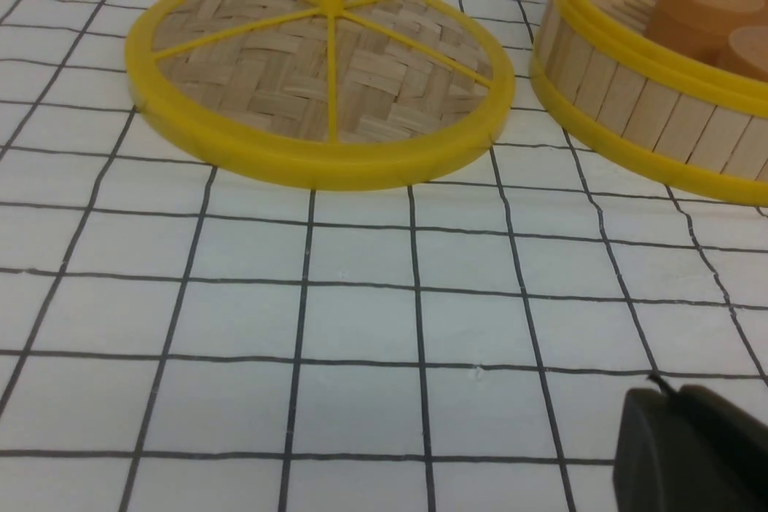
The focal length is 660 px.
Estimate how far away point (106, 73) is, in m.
0.37
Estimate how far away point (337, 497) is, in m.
0.22
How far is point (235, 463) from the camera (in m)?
0.22
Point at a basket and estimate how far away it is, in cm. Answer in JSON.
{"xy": [699, 110], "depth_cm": 33.5}
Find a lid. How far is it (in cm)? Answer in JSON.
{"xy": [322, 87], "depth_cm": 33.3}
